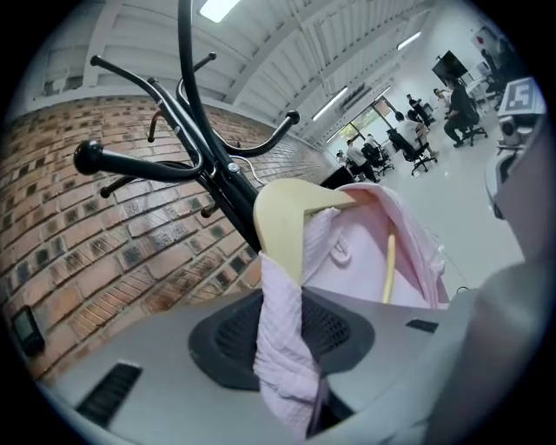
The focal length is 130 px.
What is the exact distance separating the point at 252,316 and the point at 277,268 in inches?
1.56

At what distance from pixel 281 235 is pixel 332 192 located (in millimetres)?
85

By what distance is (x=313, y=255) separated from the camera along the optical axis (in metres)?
0.121

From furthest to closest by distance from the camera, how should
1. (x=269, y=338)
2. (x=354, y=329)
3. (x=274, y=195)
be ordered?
(x=274, y=195) > (x=269, y=338) > (x=354, y=329)

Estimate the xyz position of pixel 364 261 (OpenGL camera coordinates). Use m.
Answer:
(0.101, -0.051, -0.139)

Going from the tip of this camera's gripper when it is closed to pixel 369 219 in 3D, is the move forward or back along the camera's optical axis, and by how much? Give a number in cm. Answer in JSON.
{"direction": "forward", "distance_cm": 4.4}

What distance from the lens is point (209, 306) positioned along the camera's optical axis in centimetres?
6.6

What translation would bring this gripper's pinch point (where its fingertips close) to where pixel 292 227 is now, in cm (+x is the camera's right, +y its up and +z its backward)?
(0.3, 4.6, -0.5)

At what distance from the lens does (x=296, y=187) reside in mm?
132

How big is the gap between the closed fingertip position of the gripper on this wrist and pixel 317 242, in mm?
45

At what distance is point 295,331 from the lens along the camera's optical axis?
0.273ft

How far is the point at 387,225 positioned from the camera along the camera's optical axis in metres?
0.148

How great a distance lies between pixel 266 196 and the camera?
116 mm

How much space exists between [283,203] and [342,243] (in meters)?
0.083

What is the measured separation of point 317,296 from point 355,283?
0.082 metres

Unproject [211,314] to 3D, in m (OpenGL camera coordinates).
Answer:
(-0.037, -0.052, -0.058)

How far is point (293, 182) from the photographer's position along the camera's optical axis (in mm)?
133

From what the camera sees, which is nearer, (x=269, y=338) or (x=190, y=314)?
(x=190, y=314)

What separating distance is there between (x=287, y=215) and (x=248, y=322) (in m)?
0.090

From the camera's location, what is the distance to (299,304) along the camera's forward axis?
0.089 metres

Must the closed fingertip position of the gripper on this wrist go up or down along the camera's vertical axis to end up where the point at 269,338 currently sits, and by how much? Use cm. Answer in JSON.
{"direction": "down", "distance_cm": 3.7}

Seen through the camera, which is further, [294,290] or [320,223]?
[320,223]

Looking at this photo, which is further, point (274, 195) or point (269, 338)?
point (274, 195)

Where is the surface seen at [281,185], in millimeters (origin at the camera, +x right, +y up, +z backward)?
(2, 33, -127)

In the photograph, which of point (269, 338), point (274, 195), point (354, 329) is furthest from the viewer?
point (274, 195)

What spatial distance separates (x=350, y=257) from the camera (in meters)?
0.137

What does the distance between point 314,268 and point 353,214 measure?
8.4cm
